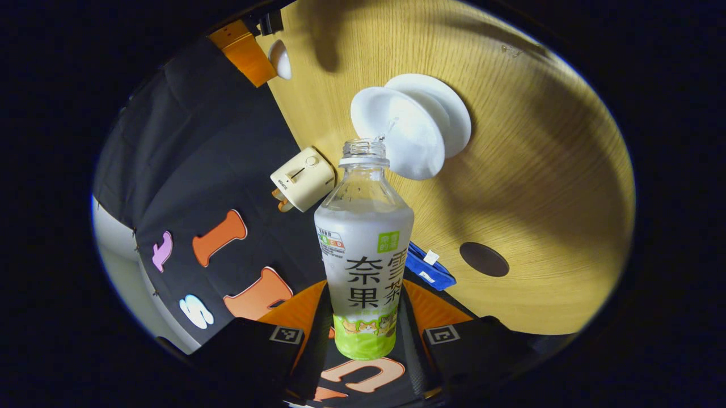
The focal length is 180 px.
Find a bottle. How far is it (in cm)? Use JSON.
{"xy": [364, 214], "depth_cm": 8.7}
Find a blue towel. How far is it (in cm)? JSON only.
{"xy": [434, 273], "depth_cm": 47.4}
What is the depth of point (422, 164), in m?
0.14
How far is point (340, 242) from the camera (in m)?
0.09
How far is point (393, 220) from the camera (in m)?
0.09
